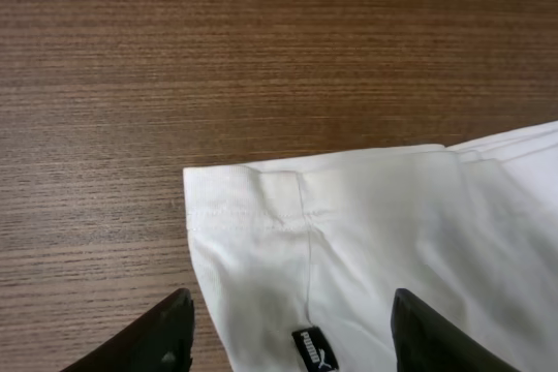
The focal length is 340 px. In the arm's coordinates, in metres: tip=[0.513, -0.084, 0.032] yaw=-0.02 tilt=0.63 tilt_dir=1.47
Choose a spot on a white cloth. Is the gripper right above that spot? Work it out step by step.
White cloth: pixel (479, 222)
Going straight down, the gripper lands at: (287, 286)
Error right in the image ≈ 0.084 m
Error up in the image ≈ 0.027 m
Image right, in the arm's axes = (cos(yaw), sin(yaw)) = (cos(-0.02), sin(-0.02)) = (1.000, -0.020)
Image up, in the arm's axes = (-sin(yaw), cos(yaw)) = (0.020, 1.000)
Move = error right · image right + error up · image up = 0.084 · (1.000, -0.020) + 0.027 · (0.020, 1.000) = (0.085, 0.025) m
Target = tip + move = (0.513, -0.084) + (0.085, 0.025) = (0.598, -0.059) m
Length of the move = √(0.085² + 0.025²) = 0.089 m
Lined up (within 0.02 m)? 0.089 ≥ 0.02, so no
